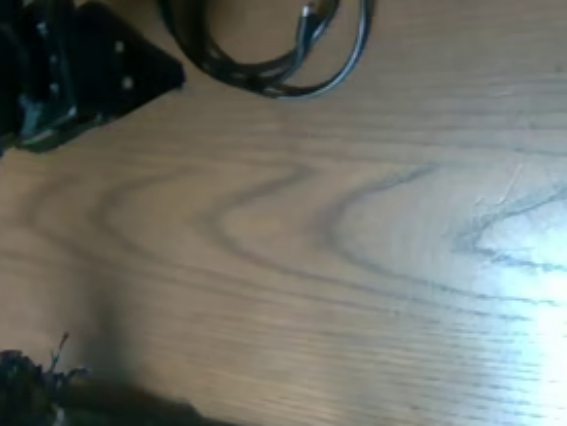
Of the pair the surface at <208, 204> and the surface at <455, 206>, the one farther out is the surface at <208, 204>.
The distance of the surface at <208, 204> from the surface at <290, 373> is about 0.134 m.
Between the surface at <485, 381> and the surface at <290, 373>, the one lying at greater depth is the surface at <290, 373>.
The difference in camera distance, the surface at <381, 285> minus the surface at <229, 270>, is -0.069 m.
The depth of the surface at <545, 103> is 0.332 m.
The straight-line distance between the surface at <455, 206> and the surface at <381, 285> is 0.075 m.
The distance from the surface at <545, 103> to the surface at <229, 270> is 0.255 m.
